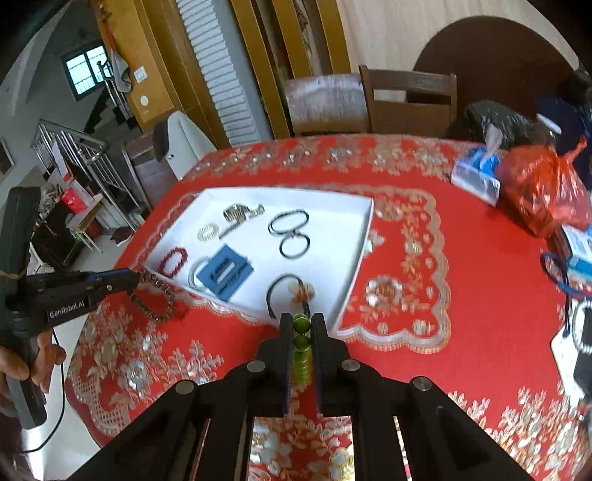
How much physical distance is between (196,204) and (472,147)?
0.708 metres

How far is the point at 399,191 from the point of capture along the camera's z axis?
378 millimetres

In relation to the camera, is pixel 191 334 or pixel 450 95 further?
pixel 450 95

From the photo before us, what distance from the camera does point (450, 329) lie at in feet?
0.671

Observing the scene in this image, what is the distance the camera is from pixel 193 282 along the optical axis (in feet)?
1.075

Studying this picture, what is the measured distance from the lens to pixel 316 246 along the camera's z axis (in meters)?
0.327

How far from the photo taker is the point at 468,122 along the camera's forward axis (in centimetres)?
56.2

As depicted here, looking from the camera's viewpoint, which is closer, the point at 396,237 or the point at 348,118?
the point at 396,237

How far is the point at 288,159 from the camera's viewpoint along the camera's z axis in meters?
0.539

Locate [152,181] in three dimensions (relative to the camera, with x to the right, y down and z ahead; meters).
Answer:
(-0.721, -0.313, 0.986)

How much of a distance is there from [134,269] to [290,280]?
0.345 metres

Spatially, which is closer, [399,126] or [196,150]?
[399,126]

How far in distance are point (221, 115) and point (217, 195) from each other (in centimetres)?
88.2

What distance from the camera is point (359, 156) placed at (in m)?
0.487

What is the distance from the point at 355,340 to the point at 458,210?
11.05 inches

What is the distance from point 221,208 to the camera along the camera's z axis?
0.451m

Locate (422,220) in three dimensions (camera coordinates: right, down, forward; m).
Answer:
(0.195, -0.034, 0.321)
